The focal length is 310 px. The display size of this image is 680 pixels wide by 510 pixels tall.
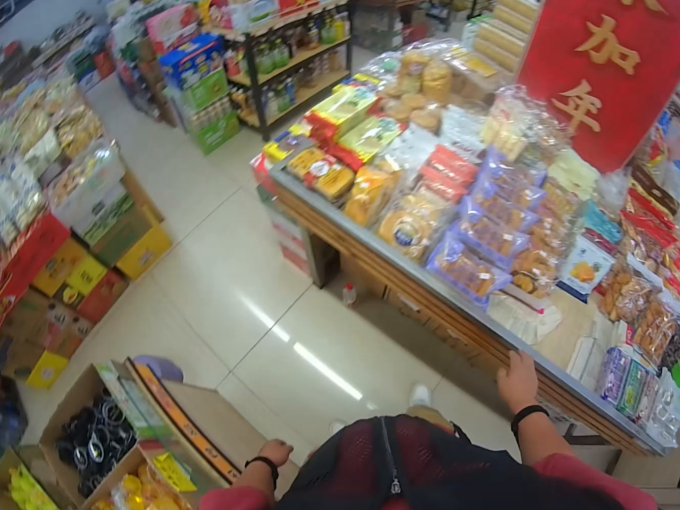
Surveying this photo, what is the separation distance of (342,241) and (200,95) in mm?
1439

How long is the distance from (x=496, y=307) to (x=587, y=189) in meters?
0.500

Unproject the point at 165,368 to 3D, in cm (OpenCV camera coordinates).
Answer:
(-79.2, 51.4, 119.1)

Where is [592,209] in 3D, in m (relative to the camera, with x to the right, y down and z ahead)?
(0.774, -0.137, 0.727)

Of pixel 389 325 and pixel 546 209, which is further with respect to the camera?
pixel 389 325

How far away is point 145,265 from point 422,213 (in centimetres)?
149.5

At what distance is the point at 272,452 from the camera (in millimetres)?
562

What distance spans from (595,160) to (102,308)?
7.716 feet

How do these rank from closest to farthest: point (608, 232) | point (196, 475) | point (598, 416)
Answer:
point (196, 475), point (598, 416), point (608, 232)

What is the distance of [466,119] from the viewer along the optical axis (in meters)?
0.856

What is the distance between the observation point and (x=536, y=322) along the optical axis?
0.702 m

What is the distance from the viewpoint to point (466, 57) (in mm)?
973

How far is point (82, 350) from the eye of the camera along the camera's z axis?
4.125 feet

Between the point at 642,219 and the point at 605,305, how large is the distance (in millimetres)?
316

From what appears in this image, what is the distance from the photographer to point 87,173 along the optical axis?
3.201 feet

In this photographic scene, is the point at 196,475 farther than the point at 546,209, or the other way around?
the point at 546,209

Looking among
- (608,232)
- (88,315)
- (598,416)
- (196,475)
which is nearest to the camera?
(196,475)

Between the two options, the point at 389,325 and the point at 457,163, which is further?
the point at 389,325

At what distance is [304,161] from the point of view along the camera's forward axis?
2.790 feet

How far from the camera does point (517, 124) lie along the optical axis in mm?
747

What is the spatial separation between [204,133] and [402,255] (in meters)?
1.705

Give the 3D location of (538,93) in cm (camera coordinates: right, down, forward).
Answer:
(65.1, -53.6, 77.8)

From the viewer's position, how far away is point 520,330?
2.273 feet
